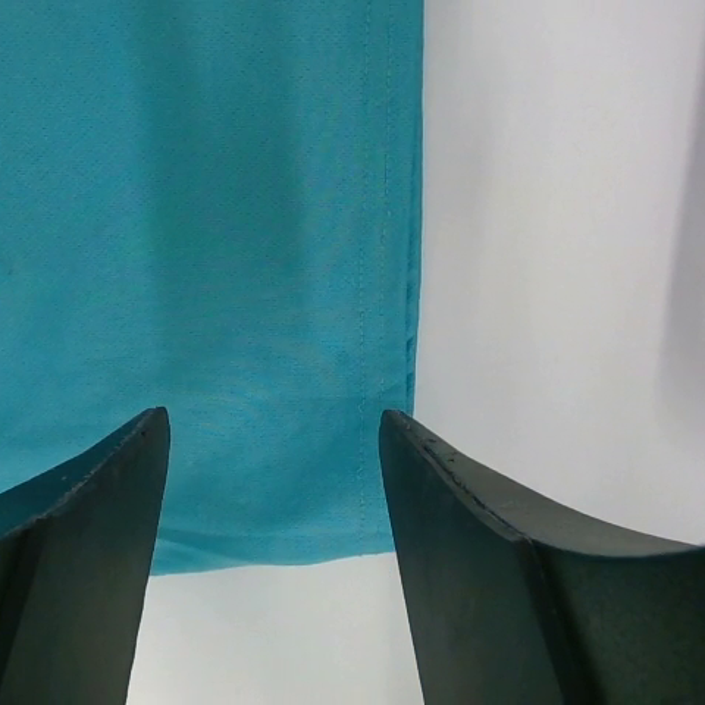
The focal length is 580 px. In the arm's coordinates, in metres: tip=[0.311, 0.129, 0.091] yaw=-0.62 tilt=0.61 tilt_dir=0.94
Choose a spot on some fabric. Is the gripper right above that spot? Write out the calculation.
Fabric: at (90, 212)
Going straight down, the gripper lands at: (275, 345)
Offset right in the image: about -0.066 m
Offset up in the image: about 0.051 m
Image right, in the arm's axes = (cos(yaw), sin(yaw)) = (cos(-0.62), sin(-0.62)) = (0.814, -0.581)
Image up, in the arm's axes = (-sin(yaw), cos(yaw)) = (0.581, 0.814)
Move = offset right * image right + offset up * image up = -0.066 * (0.814, -0.581) + 0.051 * (0.581, 0.814) = (-0.024, 0.080) m
Goal = tip + move = (0.311, 0.129) + (-0.024, 0.080) = (0.287, 0.209) m
Length of the move = sqrt((-0.024)^2 + 0.080^2) = 0.084 m
Lined up (within 0.02 m)? 0.084 >= 0.02, so no
